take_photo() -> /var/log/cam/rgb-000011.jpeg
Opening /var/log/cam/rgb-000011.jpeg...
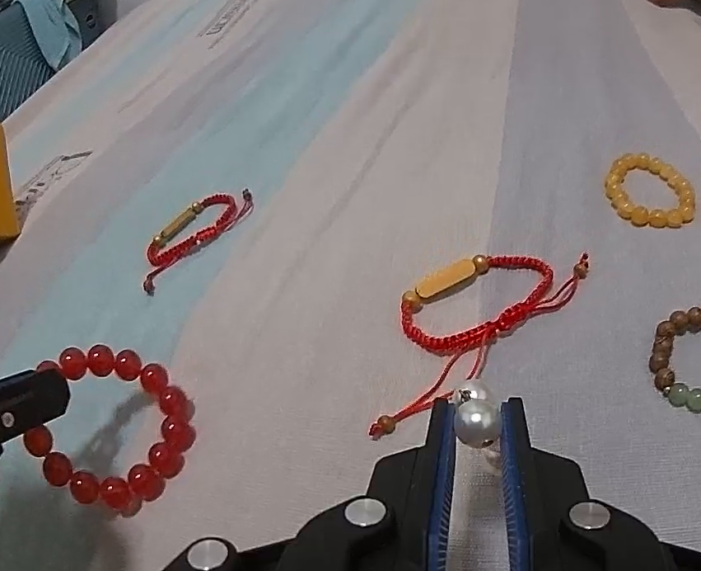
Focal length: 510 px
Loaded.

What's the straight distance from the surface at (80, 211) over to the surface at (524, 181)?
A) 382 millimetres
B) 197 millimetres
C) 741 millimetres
A
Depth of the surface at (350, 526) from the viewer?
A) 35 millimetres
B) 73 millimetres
B
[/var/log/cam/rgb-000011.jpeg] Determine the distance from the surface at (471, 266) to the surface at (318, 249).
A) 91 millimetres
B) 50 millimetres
A
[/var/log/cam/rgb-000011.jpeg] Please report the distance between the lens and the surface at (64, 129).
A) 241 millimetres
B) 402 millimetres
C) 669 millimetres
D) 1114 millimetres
C
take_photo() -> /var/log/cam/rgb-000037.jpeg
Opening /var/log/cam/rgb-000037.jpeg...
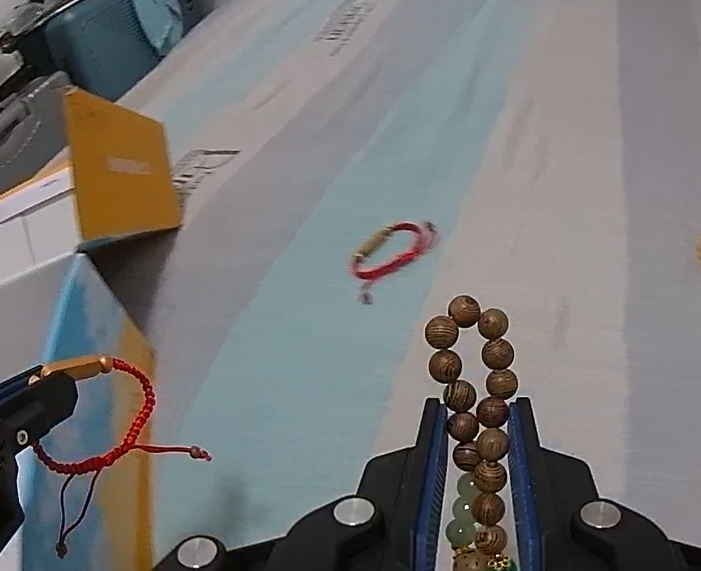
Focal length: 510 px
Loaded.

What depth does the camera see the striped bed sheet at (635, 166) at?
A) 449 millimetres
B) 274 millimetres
A
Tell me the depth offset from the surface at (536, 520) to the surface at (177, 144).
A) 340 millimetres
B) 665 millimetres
B
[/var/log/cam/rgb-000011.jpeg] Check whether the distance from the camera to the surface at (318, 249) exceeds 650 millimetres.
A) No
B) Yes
A
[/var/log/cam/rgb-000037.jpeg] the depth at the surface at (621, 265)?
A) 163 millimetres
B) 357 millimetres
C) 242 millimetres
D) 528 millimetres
B
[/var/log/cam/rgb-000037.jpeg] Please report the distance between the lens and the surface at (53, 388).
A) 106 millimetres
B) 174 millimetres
B
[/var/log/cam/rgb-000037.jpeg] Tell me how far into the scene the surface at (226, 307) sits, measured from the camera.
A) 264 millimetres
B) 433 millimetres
B
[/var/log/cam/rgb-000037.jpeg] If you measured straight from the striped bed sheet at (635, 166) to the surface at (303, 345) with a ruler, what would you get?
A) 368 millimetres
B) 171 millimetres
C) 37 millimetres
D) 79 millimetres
A
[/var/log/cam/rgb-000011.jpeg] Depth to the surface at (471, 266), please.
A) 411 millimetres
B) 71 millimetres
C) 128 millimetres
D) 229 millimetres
D
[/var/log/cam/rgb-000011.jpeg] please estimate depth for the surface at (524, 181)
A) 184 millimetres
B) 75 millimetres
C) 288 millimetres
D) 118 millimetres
C
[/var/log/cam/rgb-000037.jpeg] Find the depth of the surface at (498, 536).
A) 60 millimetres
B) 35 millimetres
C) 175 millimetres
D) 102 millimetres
D
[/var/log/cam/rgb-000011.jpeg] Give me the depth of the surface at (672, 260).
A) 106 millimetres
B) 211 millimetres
B
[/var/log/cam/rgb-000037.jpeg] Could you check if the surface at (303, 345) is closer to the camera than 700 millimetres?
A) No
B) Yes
B
